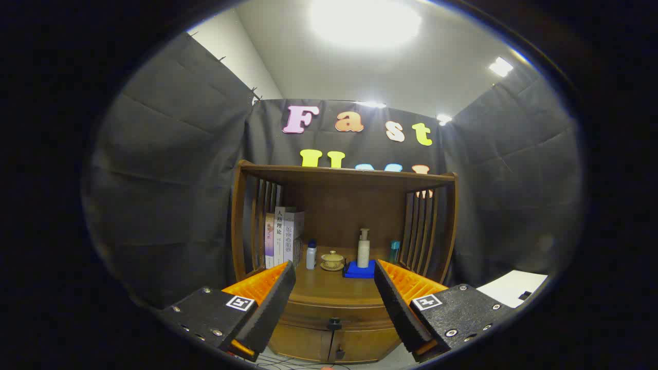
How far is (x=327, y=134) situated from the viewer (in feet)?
4.134

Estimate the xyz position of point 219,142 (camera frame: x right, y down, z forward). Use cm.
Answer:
(-75.7, -37.9, 88.8)

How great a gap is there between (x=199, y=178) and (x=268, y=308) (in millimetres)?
1013

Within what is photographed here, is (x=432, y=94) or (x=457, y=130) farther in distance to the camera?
(x=432, y=94)

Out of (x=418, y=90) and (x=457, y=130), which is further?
(x=418, y=90)

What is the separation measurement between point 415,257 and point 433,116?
5.746ft

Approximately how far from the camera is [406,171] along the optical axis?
3.959 feet

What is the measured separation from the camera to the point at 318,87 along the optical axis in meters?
2.487

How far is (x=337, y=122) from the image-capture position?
4.227ft

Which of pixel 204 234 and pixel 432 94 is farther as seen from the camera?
pixel 432 94

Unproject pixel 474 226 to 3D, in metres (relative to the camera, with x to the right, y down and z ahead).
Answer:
(0.975, 0.274, 0.833)

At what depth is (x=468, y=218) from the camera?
89.9 centimetres

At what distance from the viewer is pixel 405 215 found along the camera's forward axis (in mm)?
648

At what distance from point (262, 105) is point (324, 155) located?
31.75 inches

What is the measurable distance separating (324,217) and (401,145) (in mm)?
992

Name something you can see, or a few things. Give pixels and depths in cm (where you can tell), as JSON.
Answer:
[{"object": "pump bottle", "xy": [363, 249], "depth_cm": 58.7}, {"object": "small dark knob", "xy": [334, 324]}, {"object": "small white bottle", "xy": [311, 255], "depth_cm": 55.1}, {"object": "blue block", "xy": [359, 270], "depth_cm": 53.7}, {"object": "shelf", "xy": [344, 177]}, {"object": "countertop", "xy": [331, 285], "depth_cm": 44.6}]

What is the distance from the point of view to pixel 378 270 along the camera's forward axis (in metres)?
0.128

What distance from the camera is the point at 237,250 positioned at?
34.4 centimetres
